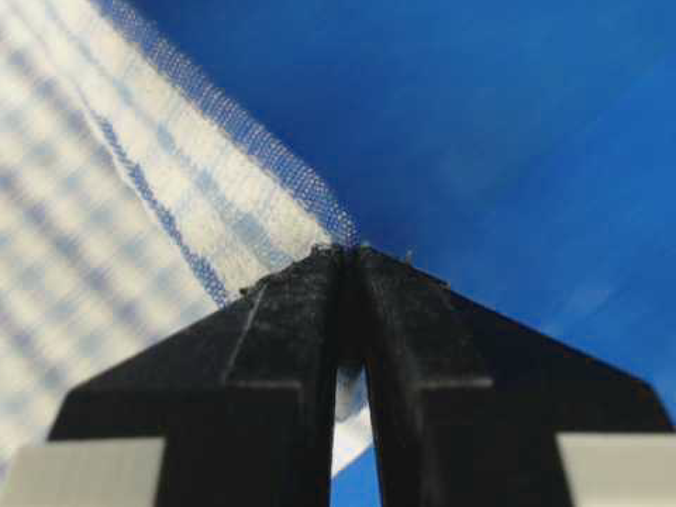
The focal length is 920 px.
<question>Find the distance between the towel near (14,166) and the camera. Answer in a sentence.</question>
<answer>From the viewpoint of this photo, the towel near (14,166) is 23.9 centimeters away.</answer>
<question>Tell me the distance from the viewpoint to the surface at (255,93). Answer in a sentence.</question>
<answer>The range from the camera to the surface at (255,93) is 25.5 centimeters.</answer>
<question>How far into the scene is the surface at (649,26), counting from the camera? Answer in a sentence.</question>
<answer>From where the picture was taken, the surface at (649,26) is about 25.5 centimeters away.</answer>
<question>distance from camera to the surface at (449,166)? Answer in a sentence.</question>
<answer>The estimated depth of the surface at (449,166) from the camera is 25.0 centimeters.</answer>
